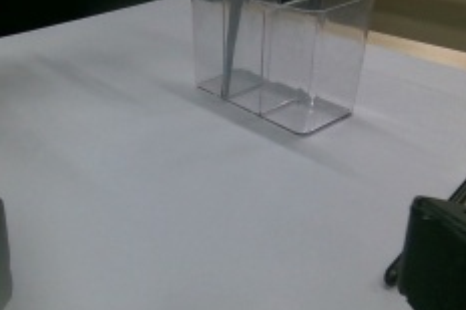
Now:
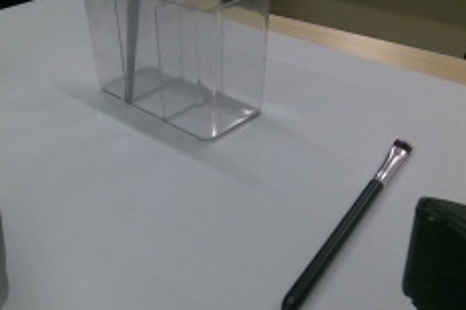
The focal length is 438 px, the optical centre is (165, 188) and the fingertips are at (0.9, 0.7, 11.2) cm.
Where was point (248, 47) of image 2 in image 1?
[345, 51]
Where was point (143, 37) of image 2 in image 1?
[243, 38]
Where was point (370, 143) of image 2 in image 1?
[465, 145]
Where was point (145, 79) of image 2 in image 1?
[242, 78]
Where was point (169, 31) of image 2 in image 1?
[274, 32]
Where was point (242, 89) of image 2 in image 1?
[336, 91]
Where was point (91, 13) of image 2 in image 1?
[197, 15]
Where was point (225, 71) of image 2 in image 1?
[321, 73]
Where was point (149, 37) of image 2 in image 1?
[250, 39]
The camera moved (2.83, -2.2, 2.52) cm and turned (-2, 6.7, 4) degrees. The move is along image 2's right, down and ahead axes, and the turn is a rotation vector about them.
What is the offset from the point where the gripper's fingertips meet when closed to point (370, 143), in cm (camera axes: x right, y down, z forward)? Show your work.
In image 1: (465, 145)
Lens distortion: small
With the camera's turn undone = (465, 145) rotated by (2, -6.7, -4) degrees = (392, 115)
Disparity in y = 115 - 143 = -28 px
Pixels from centre = 115 - 188 = -73 px
Depth = (focal length × move down - pixels from centre × move ahead) / disparity = (438 × (-2.2) - (-73) × 2.52) / (-28) = (-963.6 - (-183.96)) / (-28) = -779.64 / (-28) = 27.8 cm
Right of the camera = (x - centre x) × depth / focal length = (370 - 165) × 27.8 / 438 = 13.0 cm
Down from the camera = (y - centre y) × depth / focal length = (143 - 188) × 27.8 / 438 = -2.9 cm
From the fingertips = (right, down, depth) - fingertips = (13.0, -2.9, 27.8) - (0.9, 0.7, 11.2) = (12.1, -3.6, 16.6) cm
Is that point where the fingertips would close? no
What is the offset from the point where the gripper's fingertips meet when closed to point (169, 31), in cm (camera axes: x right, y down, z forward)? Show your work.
In image 1: (274, 32)
Lens distortion: small
With the camera's turn undone = (274, 32) rotated by (2, -6.7, -4) degrees = (211, 13)
Disparity in x = 211 - 169 = 42 px
Pixels from centre = 211 - 165 = 46 px
Depth = (focal length × move right - pixels from centre × move ahead) / disparity = (438 × 2.83 - 46 × 2.52) / 42 = (1239.54 - 115.92) / 42 = 1123.62 / 42 = 26.8 cm
Right of the camera = (x - centre x) × depth / focal length = (169 - 165) × 26.8 / 438 = 0.2 cm
Down from the camera = (y - centre y) × depth / focal length = (31 - 188) × 26.8 / 438 = -9.6 cm
From the fingertips = (right, down, depth) - fingertips = (0.2, -9.6, 26.8) - (0.9, 0.7, 11.2) = (-0.7, -10.3, 15.6) cm
Is that point where the fingertips would close? no
